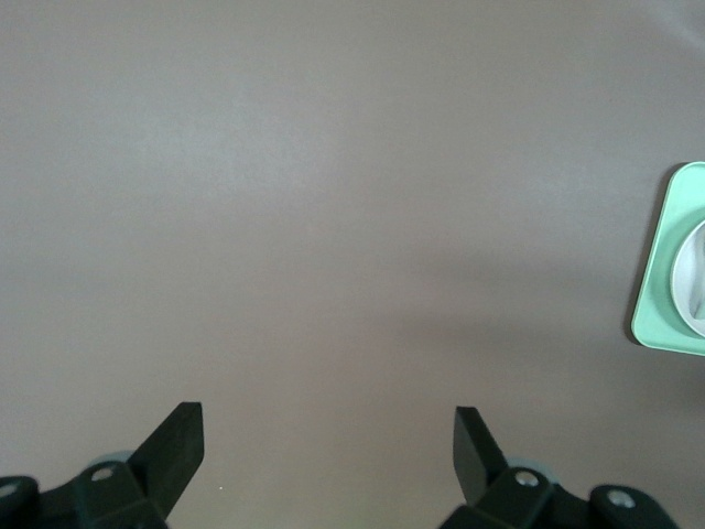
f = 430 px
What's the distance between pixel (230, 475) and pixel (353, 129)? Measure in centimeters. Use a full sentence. The Euclidean distance from pixel (230, 475) to pixel (353, 129) measures 55.2 centimeters.
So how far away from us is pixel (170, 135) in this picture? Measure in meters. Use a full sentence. The depth of pixel (170, 135) is 0.587 meters.
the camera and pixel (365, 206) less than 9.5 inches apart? No.
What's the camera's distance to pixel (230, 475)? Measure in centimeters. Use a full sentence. Pixel (230, 475) appears at a camera distance of 66.1 centimeters.
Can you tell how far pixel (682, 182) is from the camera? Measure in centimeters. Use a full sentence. The distance from the camera to pixel (682, 182) is 58.4 centimeters.
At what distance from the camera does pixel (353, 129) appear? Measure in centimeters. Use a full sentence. Looking through the camera, pixel (353, 129) is about 58.4 centimeters away.
